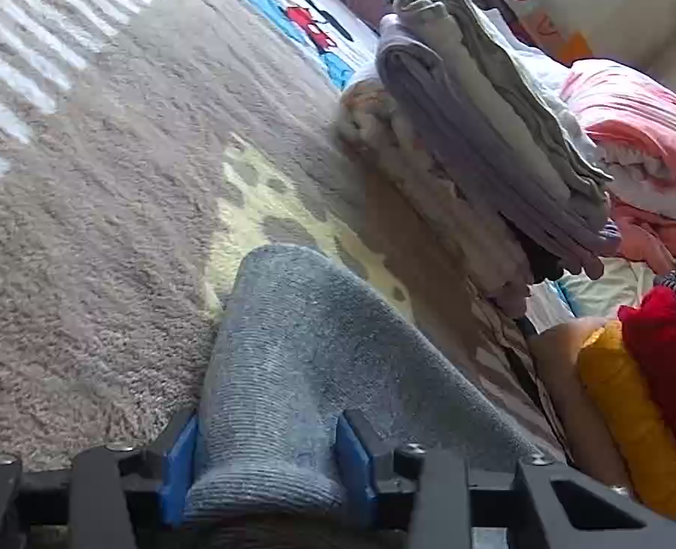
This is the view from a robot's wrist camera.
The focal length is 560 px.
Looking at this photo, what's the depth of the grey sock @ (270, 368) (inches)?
~6.0 in

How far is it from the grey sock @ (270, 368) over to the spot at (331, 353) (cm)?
~2.9 cm

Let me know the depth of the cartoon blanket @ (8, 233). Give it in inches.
~5.3 in

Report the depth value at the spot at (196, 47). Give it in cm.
~30.5 cm

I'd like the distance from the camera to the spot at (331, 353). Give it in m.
~0.176 m

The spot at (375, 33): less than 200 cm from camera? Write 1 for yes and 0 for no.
1

